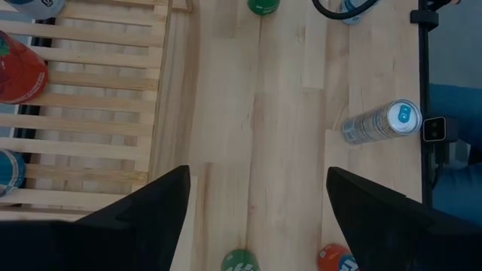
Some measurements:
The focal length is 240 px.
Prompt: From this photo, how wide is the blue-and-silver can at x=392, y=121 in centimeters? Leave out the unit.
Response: 4.7

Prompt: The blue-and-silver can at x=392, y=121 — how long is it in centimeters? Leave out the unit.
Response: 13.4

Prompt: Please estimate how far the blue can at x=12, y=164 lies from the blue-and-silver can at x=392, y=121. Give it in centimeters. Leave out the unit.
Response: 45.4

